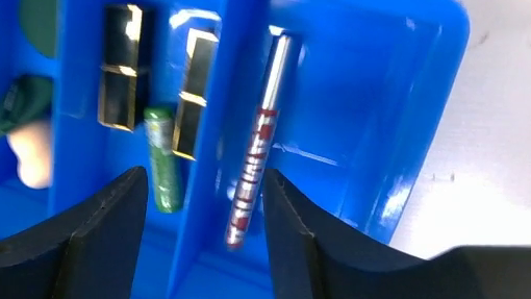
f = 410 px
What's the distance from the claw tips to the green tube located at 158,117? Report lengths in m. A rough figure will do. Number only.

0.11

